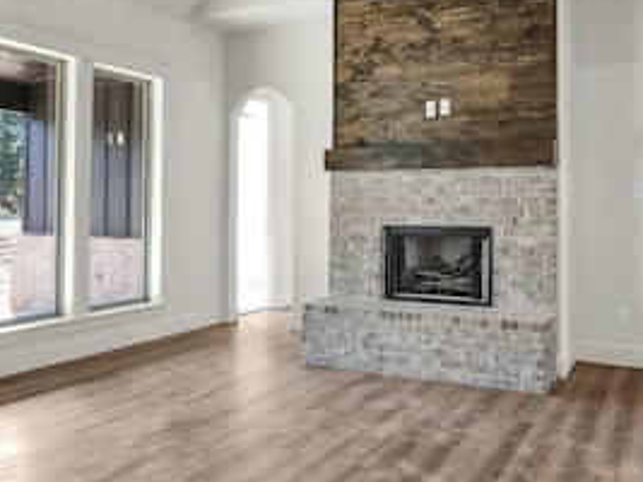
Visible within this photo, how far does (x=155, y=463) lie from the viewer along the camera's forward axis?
356 centimetres

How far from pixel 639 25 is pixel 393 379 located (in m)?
3.28

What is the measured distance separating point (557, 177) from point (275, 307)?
4.08 meters

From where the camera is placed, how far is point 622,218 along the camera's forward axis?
5388 millimetres

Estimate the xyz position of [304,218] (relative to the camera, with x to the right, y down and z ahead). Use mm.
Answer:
(-148, -246, 6947)

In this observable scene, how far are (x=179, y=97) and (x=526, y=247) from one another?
3582mm

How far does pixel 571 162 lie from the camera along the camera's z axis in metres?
5.50

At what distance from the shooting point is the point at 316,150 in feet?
22.6

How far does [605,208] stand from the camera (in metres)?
5.44

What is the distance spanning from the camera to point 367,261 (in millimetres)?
5771

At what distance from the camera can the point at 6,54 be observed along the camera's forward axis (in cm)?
537

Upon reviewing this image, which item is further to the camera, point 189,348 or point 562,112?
point 189,348

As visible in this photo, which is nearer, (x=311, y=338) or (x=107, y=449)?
(x=107, y=449)

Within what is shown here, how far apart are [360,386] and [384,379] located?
0.28 meters

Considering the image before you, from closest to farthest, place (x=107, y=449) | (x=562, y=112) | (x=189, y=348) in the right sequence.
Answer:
(x=107, y=449)
(x=562, y=112)
(x=189, y=348)

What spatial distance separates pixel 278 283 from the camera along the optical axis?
8340 mm

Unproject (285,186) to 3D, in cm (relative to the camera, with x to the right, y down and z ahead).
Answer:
(-41, -67, 846)

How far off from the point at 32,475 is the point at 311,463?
4.21ft

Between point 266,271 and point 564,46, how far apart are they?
4.43 meters

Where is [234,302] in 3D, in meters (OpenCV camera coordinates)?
(-0.87, 0.60, 7.49)

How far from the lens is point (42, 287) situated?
581 cm

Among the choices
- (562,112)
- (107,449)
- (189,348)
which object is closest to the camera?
(107,449)

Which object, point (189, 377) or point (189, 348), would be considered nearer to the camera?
point (189, 377)
